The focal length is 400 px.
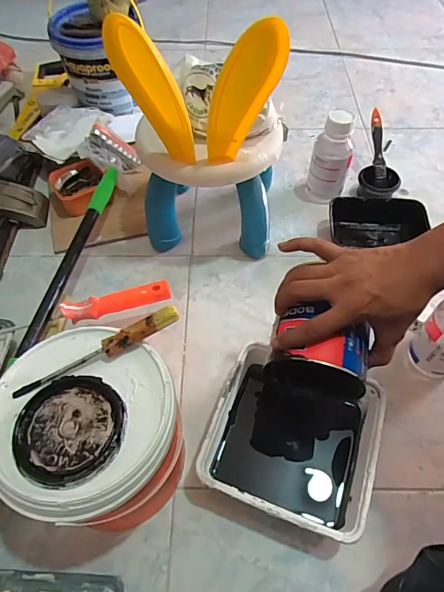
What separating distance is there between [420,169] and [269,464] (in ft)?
2.249

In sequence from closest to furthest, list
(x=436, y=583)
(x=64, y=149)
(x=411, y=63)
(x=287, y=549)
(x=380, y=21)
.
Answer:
(x=436, y=583)
(x=287, y=549)
(x=64, y=149)
(x=411, y=63)
(x=380, y=21)

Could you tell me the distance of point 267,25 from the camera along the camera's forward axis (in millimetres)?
428

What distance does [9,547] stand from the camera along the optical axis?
0.495 m

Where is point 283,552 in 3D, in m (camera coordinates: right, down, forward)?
(0.073, 0.306, 0.484)

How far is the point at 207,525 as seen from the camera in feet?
1.647

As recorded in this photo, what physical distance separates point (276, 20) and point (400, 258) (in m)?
0.281

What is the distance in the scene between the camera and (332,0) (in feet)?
4.359

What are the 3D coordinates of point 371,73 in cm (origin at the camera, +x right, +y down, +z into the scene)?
(39.8, -59.4, 107.9)

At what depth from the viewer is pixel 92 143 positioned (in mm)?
785

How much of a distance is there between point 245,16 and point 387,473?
53.53 inches

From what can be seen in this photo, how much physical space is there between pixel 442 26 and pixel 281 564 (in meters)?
1.468

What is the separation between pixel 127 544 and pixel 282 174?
720 millimetres

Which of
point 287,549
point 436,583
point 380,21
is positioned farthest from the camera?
point 380,21

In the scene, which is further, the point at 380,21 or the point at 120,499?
the point at 380,21

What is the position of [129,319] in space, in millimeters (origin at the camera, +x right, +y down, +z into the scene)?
(-154, 40, 673)

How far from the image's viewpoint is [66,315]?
0.584 meters

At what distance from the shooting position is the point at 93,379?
403 mm

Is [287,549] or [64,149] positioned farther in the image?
[64,149]

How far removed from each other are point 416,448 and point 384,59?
42.08 inches

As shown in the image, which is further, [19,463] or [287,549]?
[287,549]

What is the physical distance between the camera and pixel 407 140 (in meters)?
0.923

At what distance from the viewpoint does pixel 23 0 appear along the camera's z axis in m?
1.473
